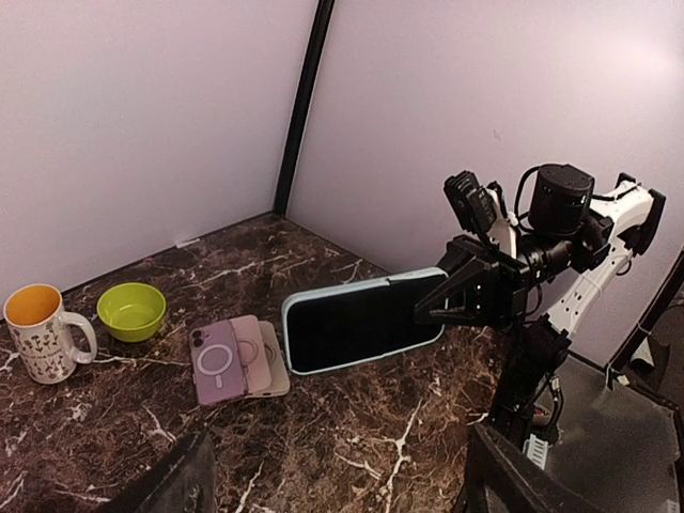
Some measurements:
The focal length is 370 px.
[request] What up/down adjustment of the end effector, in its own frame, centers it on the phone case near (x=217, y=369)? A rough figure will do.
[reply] Go 26 cm down.
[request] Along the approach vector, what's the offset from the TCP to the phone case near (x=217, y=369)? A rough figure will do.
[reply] Looks like 32 cm.
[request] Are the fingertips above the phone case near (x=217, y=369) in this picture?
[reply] No.
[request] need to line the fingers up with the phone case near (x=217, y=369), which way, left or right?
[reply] The answer is left.
